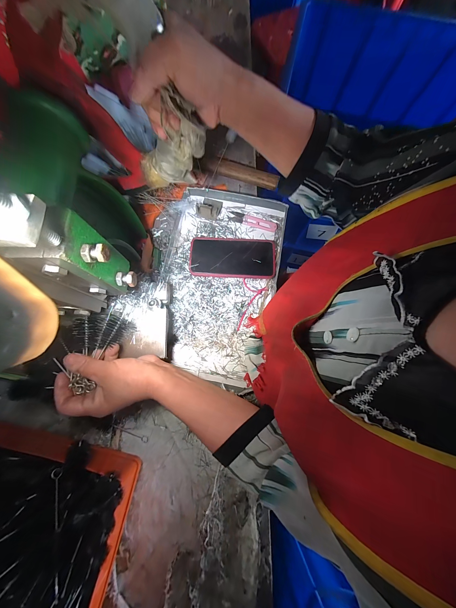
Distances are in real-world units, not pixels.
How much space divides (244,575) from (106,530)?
0.223 meters

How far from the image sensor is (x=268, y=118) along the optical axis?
9.18 inches

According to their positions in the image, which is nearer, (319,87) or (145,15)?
(145,15)

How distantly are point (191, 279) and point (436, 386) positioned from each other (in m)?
0.351

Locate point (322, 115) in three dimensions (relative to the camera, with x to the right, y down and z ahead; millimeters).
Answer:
(110, -220, 257)

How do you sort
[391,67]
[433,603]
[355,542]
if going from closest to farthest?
[433,603], [355,542], [391,67]

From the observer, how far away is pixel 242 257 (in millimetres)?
414

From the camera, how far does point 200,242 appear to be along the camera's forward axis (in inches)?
16.57

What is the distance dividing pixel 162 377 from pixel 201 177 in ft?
1.349

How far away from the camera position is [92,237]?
18.3cm

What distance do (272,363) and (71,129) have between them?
0.343 m

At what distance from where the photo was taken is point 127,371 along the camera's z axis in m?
0.267

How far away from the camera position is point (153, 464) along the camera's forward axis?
0.357m

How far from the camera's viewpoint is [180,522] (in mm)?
338

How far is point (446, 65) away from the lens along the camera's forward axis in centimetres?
61.4

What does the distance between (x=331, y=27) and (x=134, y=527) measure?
114.1cm

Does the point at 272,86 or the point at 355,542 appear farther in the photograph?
the point at 272,86

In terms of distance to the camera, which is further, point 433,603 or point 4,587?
point 4,587

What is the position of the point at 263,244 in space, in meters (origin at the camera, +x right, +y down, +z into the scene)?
(0.069, -0.113, 0.420)

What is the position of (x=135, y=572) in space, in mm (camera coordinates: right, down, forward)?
(-138, 399, 327)

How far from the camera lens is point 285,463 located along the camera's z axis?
0.227 meters

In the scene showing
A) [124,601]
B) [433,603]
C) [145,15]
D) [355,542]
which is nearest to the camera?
[433,603]

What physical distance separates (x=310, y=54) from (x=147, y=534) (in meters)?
1.128
